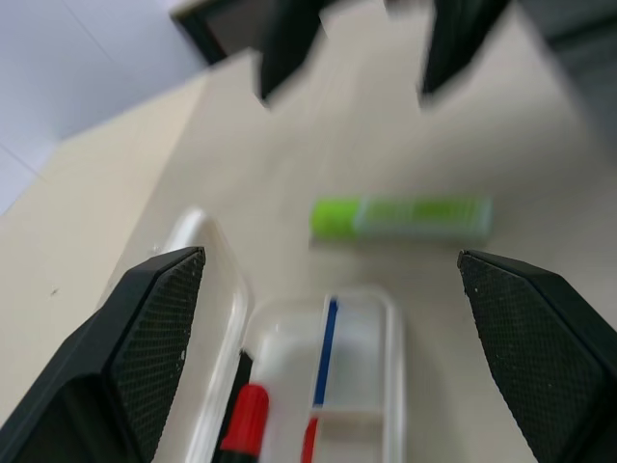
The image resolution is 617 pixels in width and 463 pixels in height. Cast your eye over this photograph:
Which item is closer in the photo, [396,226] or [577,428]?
[577,428]

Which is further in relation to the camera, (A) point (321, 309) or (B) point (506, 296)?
(A) point (321, 309)

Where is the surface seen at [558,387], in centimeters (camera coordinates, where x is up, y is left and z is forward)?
(-2.7, -4.3, 6.5)

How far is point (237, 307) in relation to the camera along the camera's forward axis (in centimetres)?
24.2

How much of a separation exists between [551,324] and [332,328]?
0.500ft

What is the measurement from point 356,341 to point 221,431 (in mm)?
84

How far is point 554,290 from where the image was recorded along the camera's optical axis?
0.231 ft

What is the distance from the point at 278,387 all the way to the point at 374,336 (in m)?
0.059

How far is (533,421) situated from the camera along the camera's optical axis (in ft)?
0.232

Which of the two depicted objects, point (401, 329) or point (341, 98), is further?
point (341, 98)

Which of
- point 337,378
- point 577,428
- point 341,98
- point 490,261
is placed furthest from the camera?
point 341,98

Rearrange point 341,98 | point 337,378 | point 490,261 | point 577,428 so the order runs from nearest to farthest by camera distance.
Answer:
point 577,428, point 490,261, point 337,378, point 341,98

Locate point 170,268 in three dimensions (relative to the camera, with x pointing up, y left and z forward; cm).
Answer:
(-0.8, 2.9, 8.1)

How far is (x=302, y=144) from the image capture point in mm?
368

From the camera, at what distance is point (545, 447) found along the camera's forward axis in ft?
0.221

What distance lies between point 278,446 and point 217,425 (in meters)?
0.037

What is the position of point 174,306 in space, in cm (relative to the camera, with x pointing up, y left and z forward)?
(-1.6, 2.8, 8.1)

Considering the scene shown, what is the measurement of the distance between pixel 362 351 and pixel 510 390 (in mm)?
119

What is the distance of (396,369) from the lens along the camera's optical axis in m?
0.177

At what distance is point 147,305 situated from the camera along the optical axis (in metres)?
0.067

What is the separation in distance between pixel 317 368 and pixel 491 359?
12.3 cm

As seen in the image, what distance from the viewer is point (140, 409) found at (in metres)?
0.064

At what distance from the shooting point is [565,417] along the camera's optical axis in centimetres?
6.3
